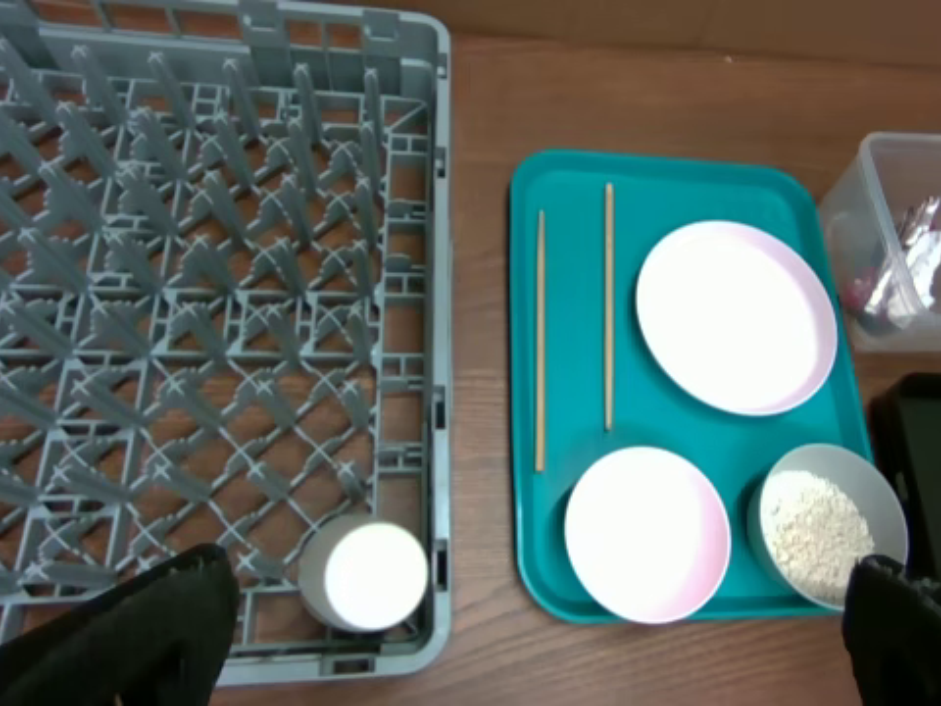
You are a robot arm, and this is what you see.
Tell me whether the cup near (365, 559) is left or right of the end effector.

Left.

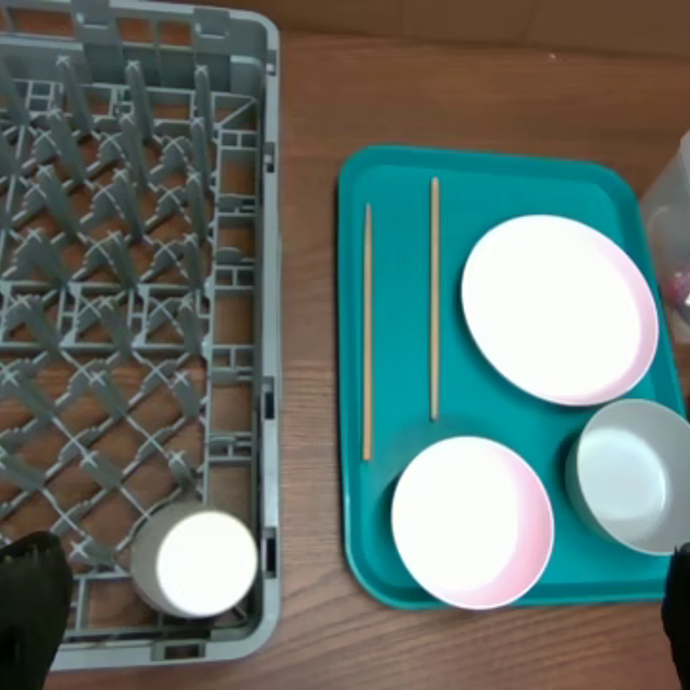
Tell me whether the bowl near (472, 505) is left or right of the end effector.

Right.

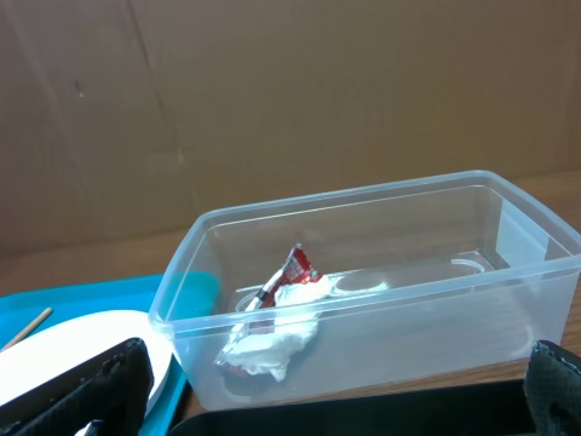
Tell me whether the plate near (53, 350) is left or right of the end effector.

Left.

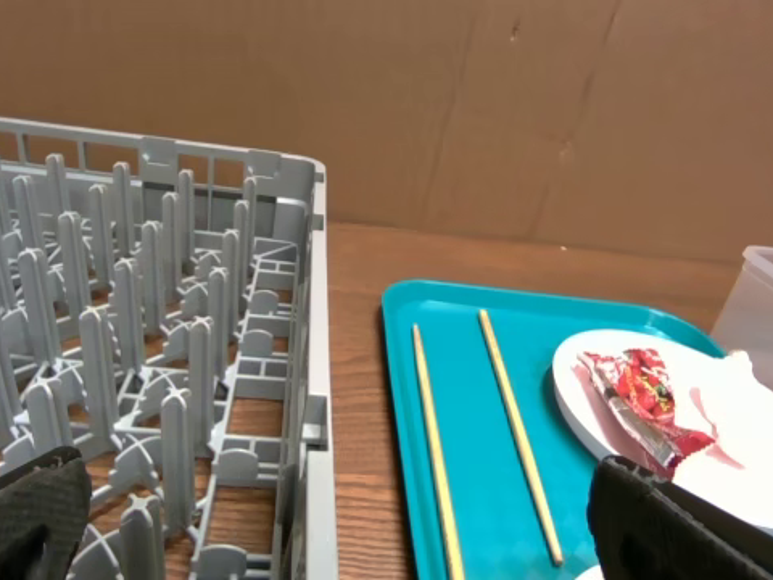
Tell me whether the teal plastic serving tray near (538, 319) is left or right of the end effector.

Right.

